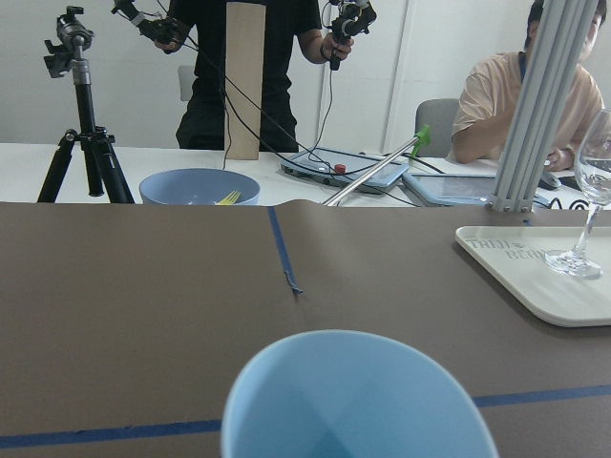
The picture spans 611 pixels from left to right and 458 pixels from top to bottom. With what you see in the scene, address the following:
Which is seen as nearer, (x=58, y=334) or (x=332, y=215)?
(x=58, y=334)

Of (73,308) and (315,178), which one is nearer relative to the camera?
(73,308)

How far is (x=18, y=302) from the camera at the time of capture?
1.340 feet

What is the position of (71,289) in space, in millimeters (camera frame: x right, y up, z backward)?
(-230, -57, -434)

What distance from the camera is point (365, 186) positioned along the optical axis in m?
1.044

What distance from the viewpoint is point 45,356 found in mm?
350

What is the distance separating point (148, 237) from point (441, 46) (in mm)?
2423

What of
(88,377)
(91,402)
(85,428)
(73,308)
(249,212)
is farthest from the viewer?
(249,212)

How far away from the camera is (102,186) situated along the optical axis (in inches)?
27.18

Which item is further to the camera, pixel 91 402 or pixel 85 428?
pixel 91 402

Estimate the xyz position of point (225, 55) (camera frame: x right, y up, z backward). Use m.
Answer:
(-0.205, 0.448, -1.132)

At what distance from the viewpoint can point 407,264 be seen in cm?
53.9

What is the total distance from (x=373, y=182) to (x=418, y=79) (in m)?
1.765

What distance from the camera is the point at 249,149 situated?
1208 millimetres

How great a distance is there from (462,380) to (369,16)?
1074mm

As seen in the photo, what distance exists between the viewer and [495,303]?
0.474 metres

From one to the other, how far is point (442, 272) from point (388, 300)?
102 mm

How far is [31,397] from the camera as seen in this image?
0.313 metres

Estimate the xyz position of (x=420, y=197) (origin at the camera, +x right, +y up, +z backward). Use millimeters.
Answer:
(264, 78, -1026)

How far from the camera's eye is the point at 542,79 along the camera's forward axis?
0.636 metres

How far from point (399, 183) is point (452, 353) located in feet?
2.556

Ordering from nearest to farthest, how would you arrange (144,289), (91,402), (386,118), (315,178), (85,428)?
(85,428) → (91,402) → (144,289) → (315,178) → (386,118)

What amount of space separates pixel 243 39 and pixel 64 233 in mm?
766
